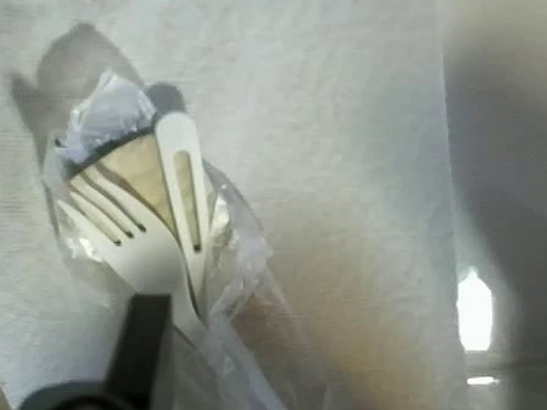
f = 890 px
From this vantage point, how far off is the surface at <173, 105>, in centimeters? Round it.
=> approximately 28 cm
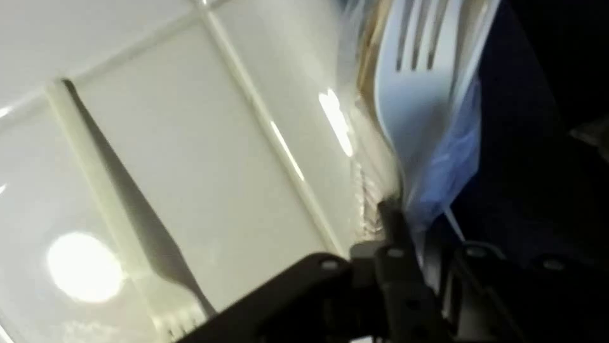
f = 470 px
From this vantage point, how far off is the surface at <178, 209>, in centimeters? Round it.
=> approximately 21 cm
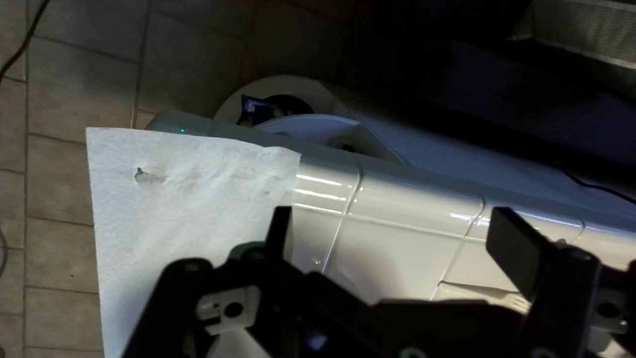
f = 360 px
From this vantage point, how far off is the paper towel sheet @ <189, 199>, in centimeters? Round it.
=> approximately 34 cm
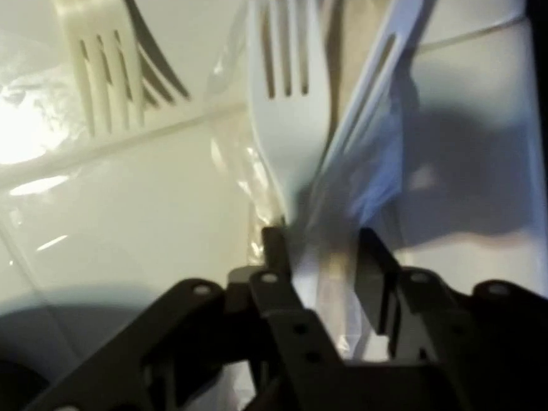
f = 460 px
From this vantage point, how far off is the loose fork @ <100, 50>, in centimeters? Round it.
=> approximately 16 cm
